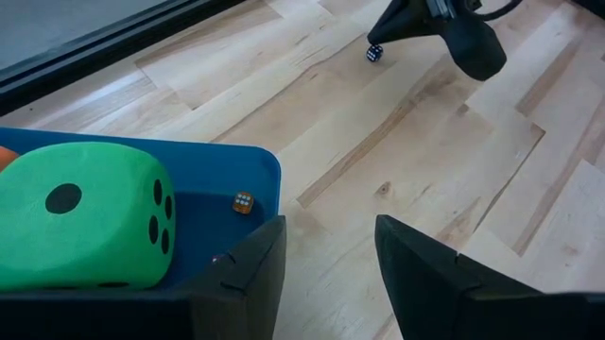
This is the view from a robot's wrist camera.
Sorting by position in the frame with the lowest in the image listed first, which of the tiny dark die at (374,54) or the tiny orange die at (243,202) comes first? The tiny orange die.
Keeping the tiny dark die at (374,54) visible while masking the tiny orange die at (243,202), from which side of the image should a card slide in: right or left? Left.
Which gripper side, right or left, should face the tiny dark die at (374,54) for a sideways push, as the camera sees it? Right.
